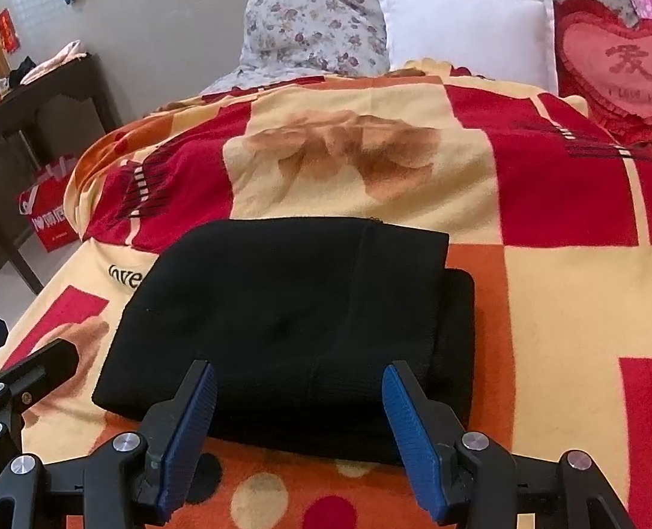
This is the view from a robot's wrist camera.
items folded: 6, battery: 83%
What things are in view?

Folded black fabric, patterned blanket, pillows, heart-shaped cushion, red bag, dark table, gripper jaws.

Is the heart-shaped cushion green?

No, it's red and pink.

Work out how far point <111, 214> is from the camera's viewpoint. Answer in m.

0.424 meters.

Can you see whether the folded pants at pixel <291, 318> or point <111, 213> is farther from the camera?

Point <111, 213> is farther.

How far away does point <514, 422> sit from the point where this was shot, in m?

Its depth is about 0.177 meters.

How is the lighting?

Fairly even and bright indoor light.

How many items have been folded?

6 items

